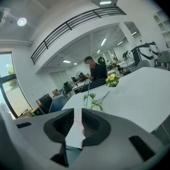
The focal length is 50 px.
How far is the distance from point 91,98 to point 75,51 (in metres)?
3.746

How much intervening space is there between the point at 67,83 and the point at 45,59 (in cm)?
315.8

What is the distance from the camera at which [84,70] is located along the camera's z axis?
18.156ft

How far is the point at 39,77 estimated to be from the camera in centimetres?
242.6

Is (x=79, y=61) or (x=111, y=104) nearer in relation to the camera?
(x=111, y=104)

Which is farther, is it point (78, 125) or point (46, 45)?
point (46, 45)

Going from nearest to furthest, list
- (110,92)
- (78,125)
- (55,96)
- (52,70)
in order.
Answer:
(78,125) < (110,92) < (55,96) < (52,70)

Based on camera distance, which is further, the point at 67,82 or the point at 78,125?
the point at 67,82

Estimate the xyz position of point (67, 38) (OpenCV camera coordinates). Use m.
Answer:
(-0.624, -1.868, 1.496)

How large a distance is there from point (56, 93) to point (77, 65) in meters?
3.718

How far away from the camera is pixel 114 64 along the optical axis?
4.609 m

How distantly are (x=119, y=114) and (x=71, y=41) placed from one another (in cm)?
245.7

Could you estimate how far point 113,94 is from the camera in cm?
37.2

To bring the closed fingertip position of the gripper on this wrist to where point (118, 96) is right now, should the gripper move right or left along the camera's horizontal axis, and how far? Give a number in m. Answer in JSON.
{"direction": "right", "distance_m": 0.266}

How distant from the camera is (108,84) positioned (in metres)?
0.383

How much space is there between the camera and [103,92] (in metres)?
0.473

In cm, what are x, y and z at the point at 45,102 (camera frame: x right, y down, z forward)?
(-175.1, 81.6, 176.3)

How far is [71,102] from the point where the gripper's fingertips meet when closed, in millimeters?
492

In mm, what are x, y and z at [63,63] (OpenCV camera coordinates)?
(-1931, -2052, 4188)

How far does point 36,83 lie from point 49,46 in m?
2.254

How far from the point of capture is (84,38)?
80.83 inches

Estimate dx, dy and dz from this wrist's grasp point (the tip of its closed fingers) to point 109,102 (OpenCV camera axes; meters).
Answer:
(0.195, 0.068, 0.217)

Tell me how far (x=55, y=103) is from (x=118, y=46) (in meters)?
6.564

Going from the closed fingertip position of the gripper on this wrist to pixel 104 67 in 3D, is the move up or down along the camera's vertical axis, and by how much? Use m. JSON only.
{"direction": "up", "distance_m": 0.402}

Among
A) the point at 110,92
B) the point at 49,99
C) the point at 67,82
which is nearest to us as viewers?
the point at 110,92

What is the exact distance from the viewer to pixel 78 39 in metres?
1.893

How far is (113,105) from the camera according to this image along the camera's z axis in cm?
28.7
